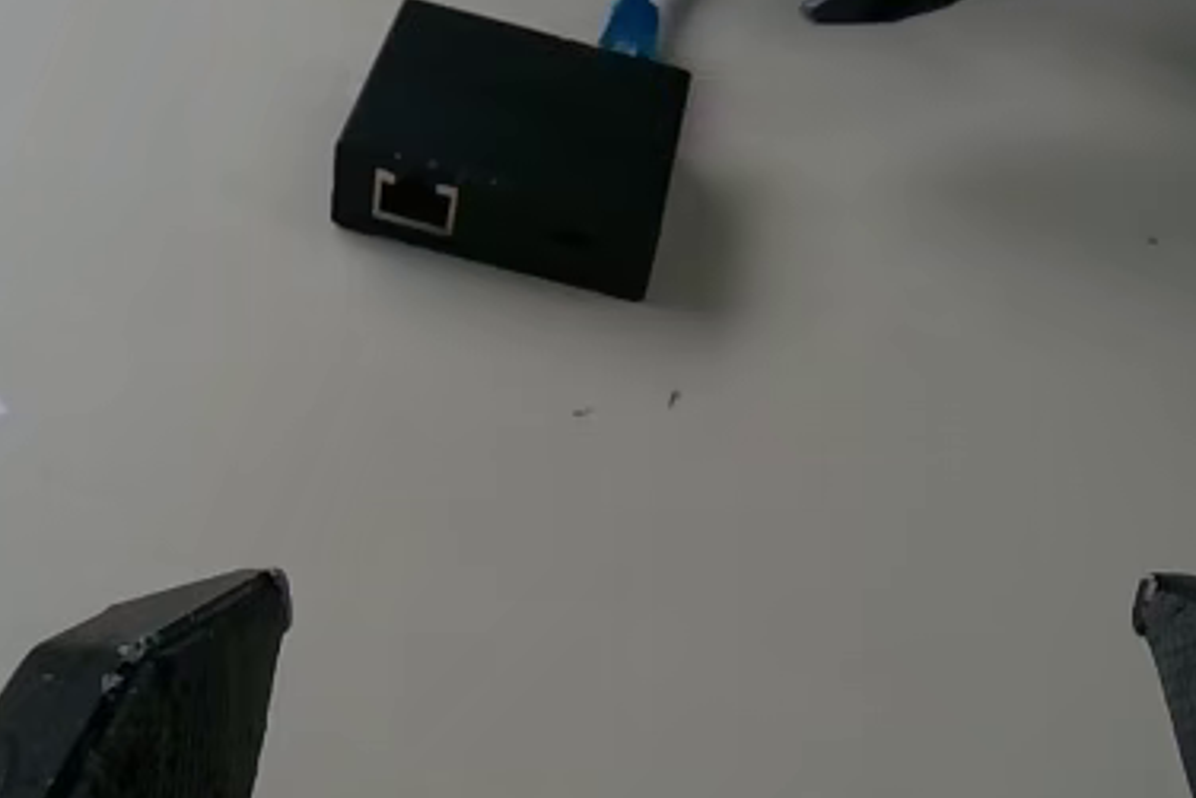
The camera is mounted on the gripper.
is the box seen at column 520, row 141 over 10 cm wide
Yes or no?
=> no
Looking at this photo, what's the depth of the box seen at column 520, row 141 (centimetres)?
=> 22.4 cm
